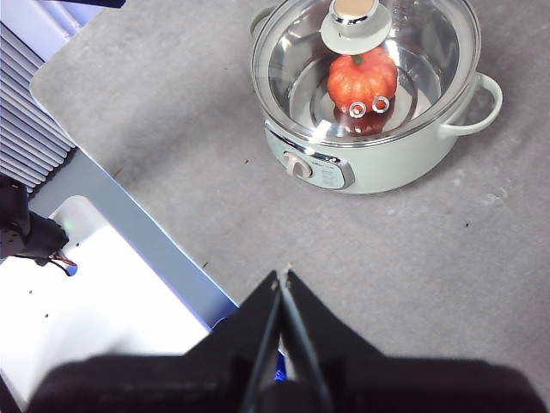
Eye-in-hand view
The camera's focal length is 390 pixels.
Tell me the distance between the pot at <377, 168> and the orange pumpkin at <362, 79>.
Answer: Roughly 10.4 cm.
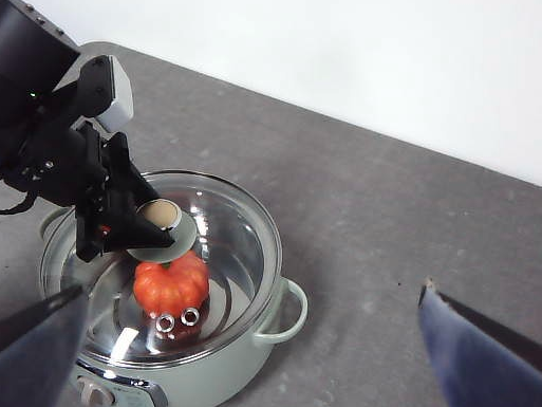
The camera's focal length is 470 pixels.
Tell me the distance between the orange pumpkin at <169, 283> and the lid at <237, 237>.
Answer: Roughly 10.3 cm.
